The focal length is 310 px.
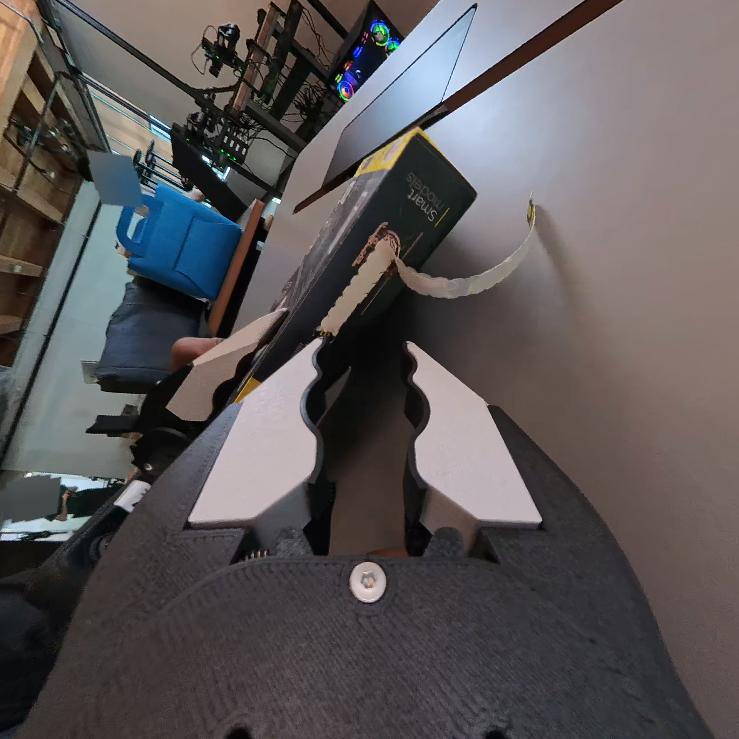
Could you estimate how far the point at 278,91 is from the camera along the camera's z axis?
2479mm

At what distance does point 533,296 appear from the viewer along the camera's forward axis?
145 millimetres

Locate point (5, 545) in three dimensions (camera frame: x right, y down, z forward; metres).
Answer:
(-1.984, 0.959, 1.692)

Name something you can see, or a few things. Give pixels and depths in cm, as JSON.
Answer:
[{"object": "plain grey tabletop", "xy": [599, 360], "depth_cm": 11.7}]

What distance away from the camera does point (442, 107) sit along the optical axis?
0.888 feet

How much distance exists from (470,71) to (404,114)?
89 millimetres

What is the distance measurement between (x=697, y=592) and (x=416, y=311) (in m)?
0.170

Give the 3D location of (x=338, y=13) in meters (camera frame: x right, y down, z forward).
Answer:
(-0.235, -2.665, 2.320)

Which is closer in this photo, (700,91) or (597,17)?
(700,91)

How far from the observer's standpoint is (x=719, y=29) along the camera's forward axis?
11.7 centimetres

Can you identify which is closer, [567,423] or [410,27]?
[567,423]

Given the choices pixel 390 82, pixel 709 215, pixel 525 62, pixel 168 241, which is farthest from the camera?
pixel 168 241

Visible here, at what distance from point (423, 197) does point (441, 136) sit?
0.175 meters

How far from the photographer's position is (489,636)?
0.148ft

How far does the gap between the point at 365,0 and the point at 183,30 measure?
195.2 centimetres

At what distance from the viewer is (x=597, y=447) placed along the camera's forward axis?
4.30 inches

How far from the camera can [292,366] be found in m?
0.111

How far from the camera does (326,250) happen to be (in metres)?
0.159
